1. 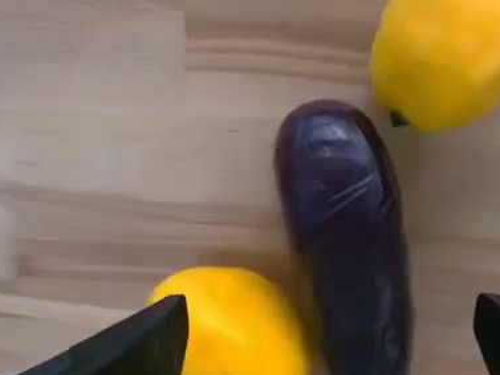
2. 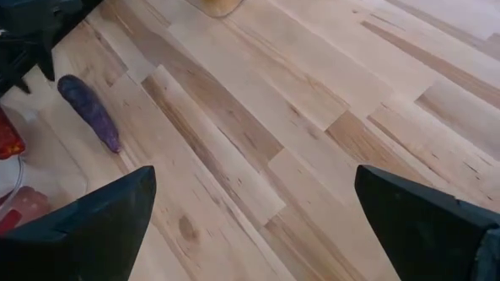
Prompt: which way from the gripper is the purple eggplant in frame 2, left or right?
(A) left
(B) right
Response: A

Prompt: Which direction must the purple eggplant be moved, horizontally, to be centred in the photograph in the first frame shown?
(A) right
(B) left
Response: B

